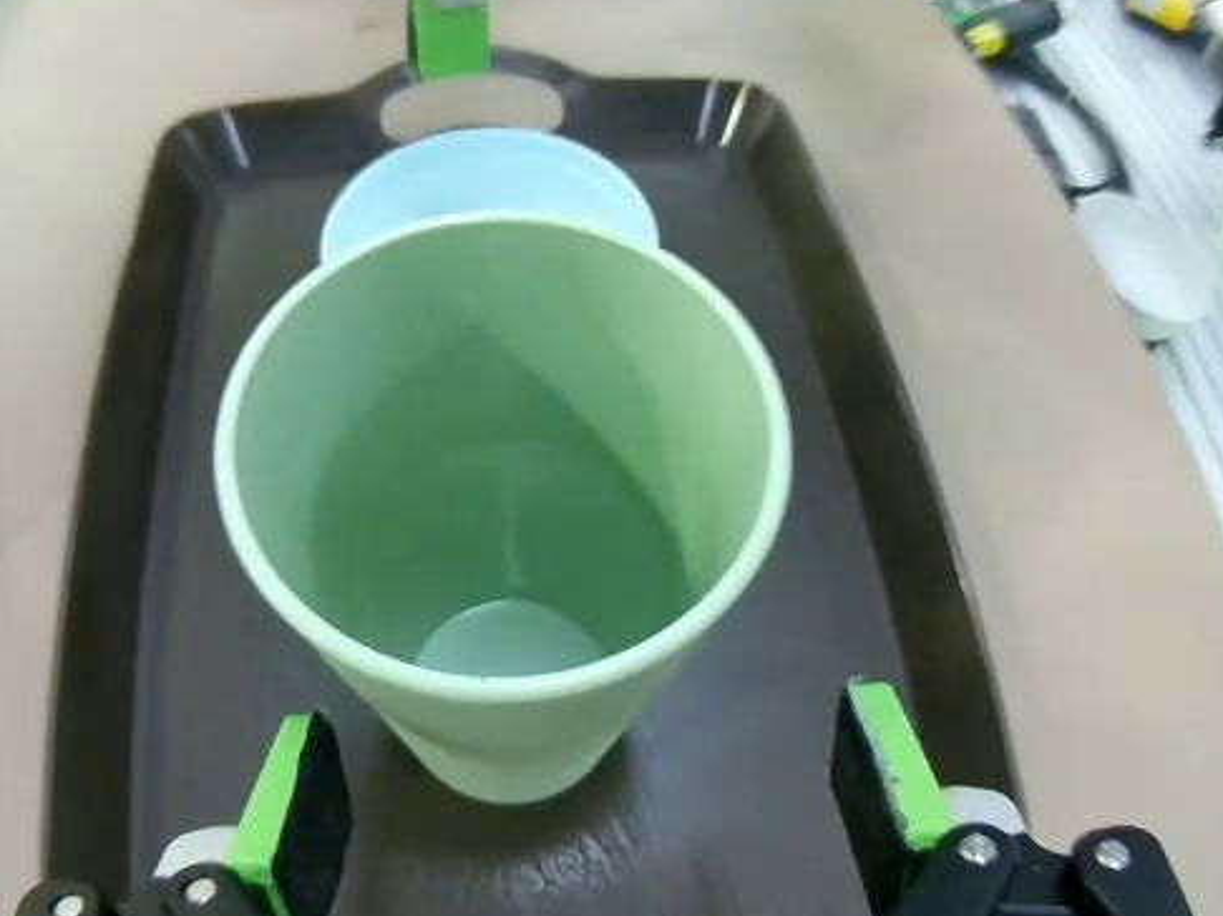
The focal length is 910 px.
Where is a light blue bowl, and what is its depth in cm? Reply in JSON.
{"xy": [529, 172], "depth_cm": 32.1}
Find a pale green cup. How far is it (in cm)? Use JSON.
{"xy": [502, 436], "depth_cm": 19.1}
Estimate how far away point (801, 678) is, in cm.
27.6
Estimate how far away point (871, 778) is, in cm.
11.5
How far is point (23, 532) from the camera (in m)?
0.29
